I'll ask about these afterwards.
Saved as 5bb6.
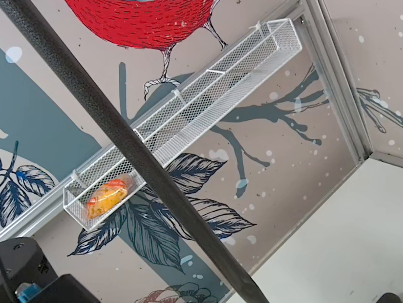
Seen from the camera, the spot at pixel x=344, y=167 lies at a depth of 795 millimetres.
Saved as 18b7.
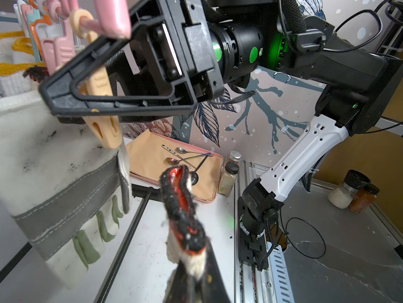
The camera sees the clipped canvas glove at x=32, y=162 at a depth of 143 millimetres.
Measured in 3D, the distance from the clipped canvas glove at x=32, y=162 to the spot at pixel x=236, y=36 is 212 millimetres.
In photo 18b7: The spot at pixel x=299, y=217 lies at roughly 581 millimetres from the camera.
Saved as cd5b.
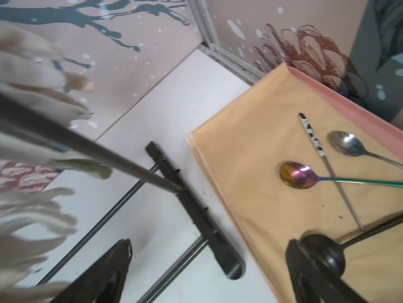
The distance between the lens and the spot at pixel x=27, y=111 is 132 millimetres.
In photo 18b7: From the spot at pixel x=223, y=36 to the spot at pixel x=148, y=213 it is 444 millimetres.
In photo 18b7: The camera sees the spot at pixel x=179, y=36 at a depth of 99 millimetres.
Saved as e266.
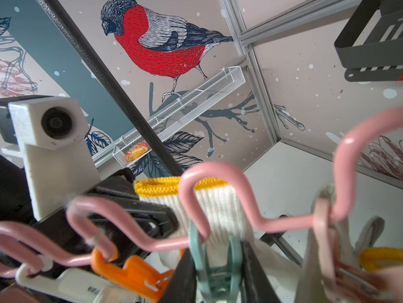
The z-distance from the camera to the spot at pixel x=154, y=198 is 119 millimetres.
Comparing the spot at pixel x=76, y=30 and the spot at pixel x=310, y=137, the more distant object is the spot at pixel x=310, y=137.
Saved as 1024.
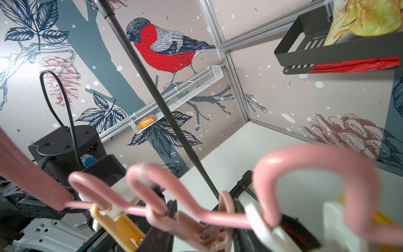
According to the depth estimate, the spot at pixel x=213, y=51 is 721 millimetres from the camera.
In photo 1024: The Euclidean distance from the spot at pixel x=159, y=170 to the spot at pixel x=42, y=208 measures 264 millimetres.
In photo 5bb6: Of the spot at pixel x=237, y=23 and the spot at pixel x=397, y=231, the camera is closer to the spot at pixel x=397, y=231.
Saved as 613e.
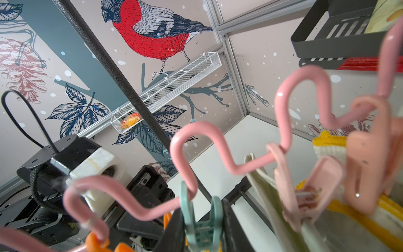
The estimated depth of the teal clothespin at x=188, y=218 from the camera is 76 millimetres.
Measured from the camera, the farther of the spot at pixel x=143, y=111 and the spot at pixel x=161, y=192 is the spot at pixel x=143, y=111.
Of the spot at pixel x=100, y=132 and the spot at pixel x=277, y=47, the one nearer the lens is the spot at pixel x=277, y=47.
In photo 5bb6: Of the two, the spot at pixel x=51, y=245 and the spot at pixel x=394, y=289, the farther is the spot at pixel x=51, y=245.
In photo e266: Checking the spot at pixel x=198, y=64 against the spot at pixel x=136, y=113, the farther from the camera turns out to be the spot at pixel x=198, y=64.
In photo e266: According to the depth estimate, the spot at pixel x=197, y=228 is 81 millimetres from the camera.
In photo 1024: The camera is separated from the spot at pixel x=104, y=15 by 241 millimetres.
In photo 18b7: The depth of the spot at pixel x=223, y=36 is 147 millimetres.
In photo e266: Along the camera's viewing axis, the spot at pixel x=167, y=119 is 567 millimetres out.
